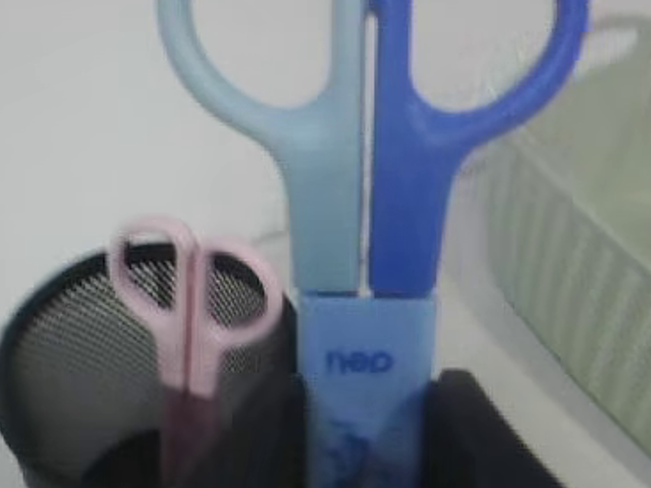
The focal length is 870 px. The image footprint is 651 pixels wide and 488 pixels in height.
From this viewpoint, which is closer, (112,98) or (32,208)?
(32,208)

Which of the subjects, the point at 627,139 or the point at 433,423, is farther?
the point at 627,139

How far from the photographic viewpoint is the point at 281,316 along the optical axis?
0.805ft

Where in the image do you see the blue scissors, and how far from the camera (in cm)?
(373, 160), 11.1 cm

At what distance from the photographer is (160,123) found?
0.448 meters

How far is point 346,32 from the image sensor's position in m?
0.106

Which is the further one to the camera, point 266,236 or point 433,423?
point 266,236

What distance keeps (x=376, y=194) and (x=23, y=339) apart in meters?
0.165

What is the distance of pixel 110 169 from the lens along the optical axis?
42.2 centimetres

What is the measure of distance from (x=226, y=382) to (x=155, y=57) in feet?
0.910

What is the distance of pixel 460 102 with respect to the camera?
1.573 ft

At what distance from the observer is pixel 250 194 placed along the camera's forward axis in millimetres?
417

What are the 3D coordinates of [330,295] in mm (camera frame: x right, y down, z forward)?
(1, 7, 115)

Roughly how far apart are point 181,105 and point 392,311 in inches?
14.33

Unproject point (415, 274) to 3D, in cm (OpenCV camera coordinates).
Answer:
(1.2, 0.4, 11.3)

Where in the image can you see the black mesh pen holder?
(73, 391)

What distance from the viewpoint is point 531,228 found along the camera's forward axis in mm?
327

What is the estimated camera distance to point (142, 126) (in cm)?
44.5
